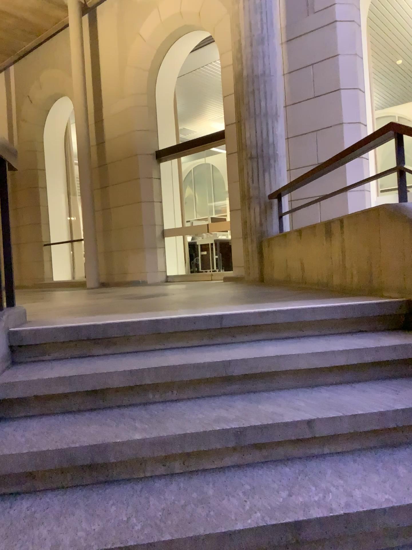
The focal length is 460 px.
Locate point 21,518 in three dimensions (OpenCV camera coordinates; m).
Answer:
(-0.53, 0.71, 1.31)

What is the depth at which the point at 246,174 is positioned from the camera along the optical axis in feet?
16.3

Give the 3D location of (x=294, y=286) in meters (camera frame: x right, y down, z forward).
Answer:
(0.75, 0.14, 3.86)

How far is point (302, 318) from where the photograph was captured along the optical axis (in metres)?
2.29

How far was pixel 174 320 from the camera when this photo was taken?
2.18 m

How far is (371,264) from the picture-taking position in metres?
2.66

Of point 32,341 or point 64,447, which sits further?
point 32,341

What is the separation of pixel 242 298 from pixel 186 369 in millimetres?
943

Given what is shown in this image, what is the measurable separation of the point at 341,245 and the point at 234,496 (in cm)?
208

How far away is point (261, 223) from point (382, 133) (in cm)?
220

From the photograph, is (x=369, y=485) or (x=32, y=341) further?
(x=32, y=341)

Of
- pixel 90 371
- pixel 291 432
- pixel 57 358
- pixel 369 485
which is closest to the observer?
pixel 369 485

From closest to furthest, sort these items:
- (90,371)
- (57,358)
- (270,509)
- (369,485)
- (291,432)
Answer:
(270,509)
(369,485)
(291,432)
(90,371)
(57,358)

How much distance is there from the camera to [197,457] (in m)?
1.57

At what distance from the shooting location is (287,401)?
172 cm

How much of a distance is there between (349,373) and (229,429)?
70 centimetres

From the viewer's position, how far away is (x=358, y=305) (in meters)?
2.30

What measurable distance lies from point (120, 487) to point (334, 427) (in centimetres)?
76

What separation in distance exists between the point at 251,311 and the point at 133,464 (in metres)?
0.96

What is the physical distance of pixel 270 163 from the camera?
4949 millimetres

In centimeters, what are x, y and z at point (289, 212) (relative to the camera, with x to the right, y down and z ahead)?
(82, -55, 445)

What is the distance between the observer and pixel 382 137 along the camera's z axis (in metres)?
2.80
